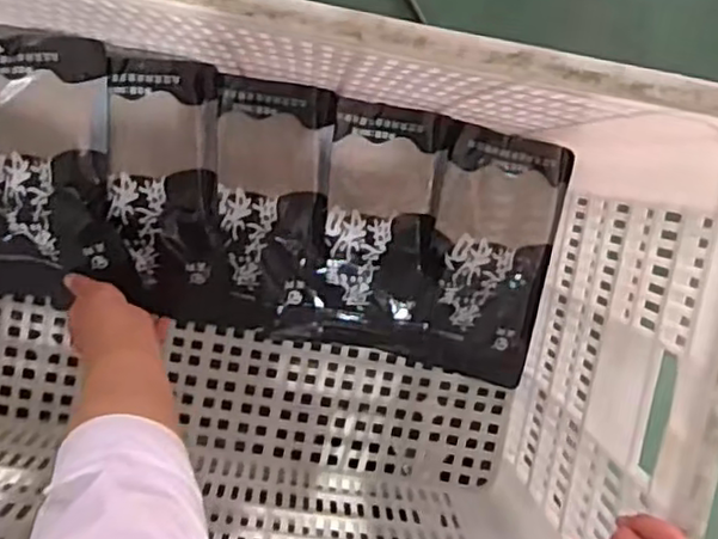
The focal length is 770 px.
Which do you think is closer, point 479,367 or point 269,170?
point 269,170

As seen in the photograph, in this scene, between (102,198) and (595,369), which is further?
(102,198)

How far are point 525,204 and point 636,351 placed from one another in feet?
0.70

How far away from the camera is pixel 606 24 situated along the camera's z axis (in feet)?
4.17

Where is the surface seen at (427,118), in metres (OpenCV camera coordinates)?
(0.065, -0.144, 0.727)

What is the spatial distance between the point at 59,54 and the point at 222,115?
149mm

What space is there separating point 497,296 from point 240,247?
0.867 feet

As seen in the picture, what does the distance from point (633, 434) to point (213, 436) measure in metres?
0.43

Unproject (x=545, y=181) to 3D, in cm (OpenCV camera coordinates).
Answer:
(18.1, -8.6, 73.9)

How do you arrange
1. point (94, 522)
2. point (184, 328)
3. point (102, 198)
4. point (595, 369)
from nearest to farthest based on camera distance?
1. point (94, 522)
2. point (595, 369)
3. point (102, 198)
4. point (184, 328)

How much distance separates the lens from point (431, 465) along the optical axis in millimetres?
828

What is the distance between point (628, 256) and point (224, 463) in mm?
446

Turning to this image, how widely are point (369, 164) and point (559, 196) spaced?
200 mm

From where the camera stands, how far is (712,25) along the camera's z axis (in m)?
1.26

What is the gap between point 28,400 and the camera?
78.0 centimetres

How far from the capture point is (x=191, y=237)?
2.420ft

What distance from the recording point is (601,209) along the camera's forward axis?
27.24 inches

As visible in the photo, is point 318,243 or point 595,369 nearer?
point 595,369

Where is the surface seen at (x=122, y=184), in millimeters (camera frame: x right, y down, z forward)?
(-216, -78, 704)

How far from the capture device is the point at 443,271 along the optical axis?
0.76m

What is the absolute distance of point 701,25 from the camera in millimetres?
1257

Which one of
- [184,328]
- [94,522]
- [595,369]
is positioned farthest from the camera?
[184,328]

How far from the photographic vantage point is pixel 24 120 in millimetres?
689
